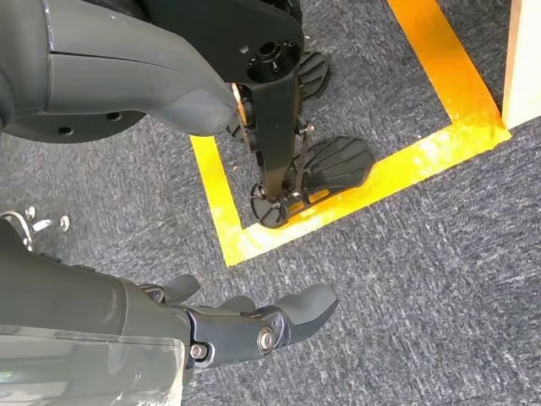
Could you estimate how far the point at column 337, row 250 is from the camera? 0.634 meters.
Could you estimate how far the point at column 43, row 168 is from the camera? 1.136 meters.
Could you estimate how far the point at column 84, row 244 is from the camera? 0.971 meters.
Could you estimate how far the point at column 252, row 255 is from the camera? 0.713 meters.
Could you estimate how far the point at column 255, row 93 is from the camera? 0.352 meters.
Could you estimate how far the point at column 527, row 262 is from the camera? 0.512 meters.
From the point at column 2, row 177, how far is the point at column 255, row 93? 1.347 meters.
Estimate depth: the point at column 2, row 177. 1.269 meters.
